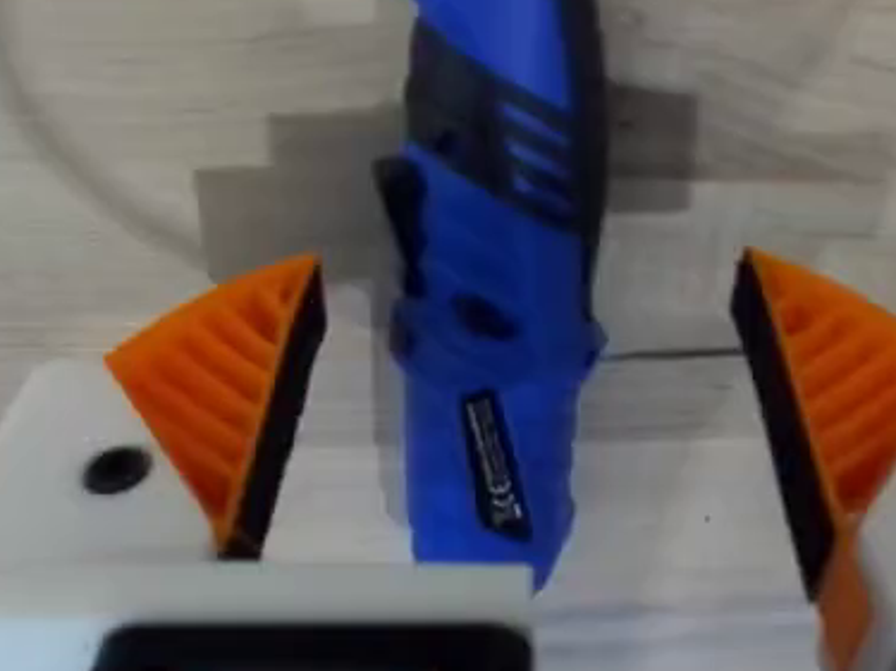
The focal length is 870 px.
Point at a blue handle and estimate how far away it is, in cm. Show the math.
Position in the image: (491, 185)
Endpoints: (399, 246), (595, 248)
Apparent size = sqrt((595 - 399)**2 + (248 - 246)**2) = 196 px
Physical size ~ 4.6 cm
Depth = focal length * physical size / apparent size = 870 * 4.6 / 196 = 20.4 cm
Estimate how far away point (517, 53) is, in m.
0.181
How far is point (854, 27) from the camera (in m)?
0.229
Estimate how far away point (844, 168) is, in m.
0.247
